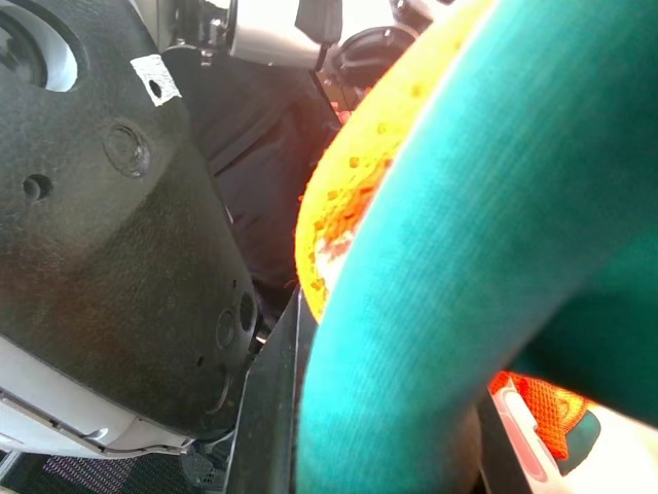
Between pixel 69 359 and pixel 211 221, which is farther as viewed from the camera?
pixel 211 221

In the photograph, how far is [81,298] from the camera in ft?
0.457

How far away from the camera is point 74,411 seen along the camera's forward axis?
0.145 m

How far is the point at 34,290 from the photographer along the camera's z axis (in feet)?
0.414

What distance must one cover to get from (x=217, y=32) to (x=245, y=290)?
0.171 metres

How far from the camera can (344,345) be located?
2.31 inches

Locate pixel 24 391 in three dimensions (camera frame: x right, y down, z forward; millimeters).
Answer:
(-99, 48, 132)

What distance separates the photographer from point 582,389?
0.066m

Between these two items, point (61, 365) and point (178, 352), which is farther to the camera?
point (178, 352)

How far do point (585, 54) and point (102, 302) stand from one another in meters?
0.155

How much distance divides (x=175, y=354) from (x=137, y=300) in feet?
0.115

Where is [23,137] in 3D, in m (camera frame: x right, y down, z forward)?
(-0.094, -0.034, 0.125)

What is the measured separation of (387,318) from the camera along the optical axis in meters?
0.055

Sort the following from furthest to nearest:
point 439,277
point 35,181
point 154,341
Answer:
point 154,341 > point 35,181 > point 439,277

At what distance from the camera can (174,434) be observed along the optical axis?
0.623 ft

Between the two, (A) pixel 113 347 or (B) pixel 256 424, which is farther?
(A) pixel 113 347

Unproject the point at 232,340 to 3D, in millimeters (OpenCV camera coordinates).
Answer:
(-50, 52, 225)

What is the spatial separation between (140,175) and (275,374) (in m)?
0.119

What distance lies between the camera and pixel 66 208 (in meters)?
0.133

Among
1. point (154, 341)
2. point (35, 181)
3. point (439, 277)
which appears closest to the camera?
point (439, 277)

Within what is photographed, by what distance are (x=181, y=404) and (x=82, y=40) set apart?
15.6 cm

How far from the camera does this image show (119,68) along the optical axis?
15.9 centimetres
